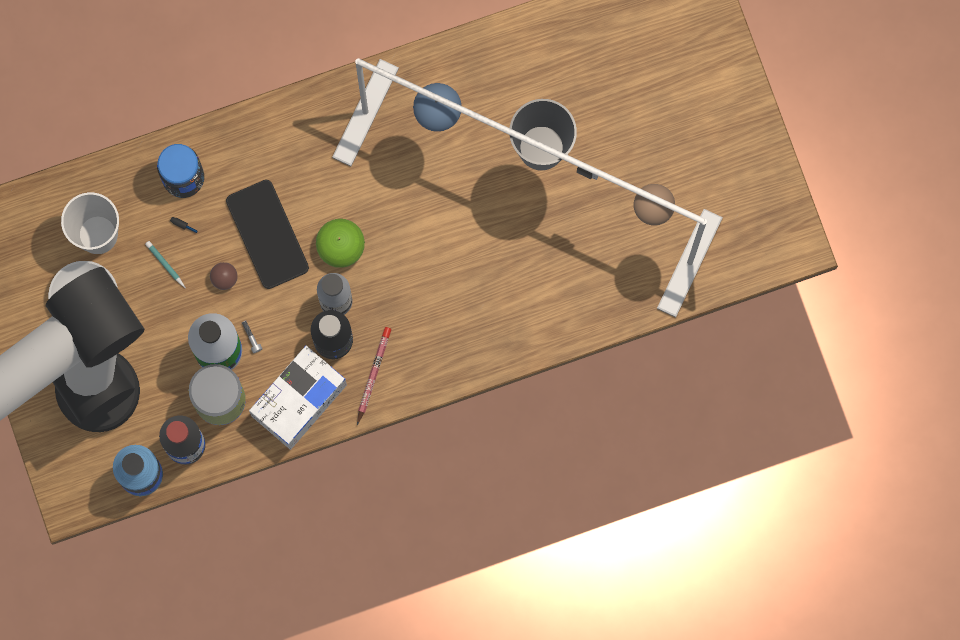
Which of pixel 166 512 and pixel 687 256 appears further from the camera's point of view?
pixel 166 512

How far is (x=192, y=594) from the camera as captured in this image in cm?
641.4

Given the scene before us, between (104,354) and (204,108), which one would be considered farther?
(204,108)

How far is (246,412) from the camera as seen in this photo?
553.6 cm

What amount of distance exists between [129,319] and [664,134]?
96.7 cm

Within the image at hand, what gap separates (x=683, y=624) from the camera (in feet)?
21.020

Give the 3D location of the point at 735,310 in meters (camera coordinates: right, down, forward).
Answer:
(0.428, -0.016, 6.485)

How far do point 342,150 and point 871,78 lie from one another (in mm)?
1302

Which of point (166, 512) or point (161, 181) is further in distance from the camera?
point (166, 512)

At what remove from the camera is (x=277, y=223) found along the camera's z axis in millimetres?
5569

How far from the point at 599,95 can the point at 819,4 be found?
3.479ft

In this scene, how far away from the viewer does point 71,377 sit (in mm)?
5286

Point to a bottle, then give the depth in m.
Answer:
(182, 440), 5.372 m

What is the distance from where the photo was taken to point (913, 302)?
648.8 cm

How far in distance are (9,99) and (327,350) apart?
1.291 m

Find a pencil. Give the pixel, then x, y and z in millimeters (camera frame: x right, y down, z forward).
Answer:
(373, 373), at (-152, 77, 5535)

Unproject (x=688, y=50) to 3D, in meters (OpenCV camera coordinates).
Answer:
(0.303, -0.391, 5.616)

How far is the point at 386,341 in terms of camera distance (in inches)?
218.25

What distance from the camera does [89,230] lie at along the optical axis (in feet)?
18.279
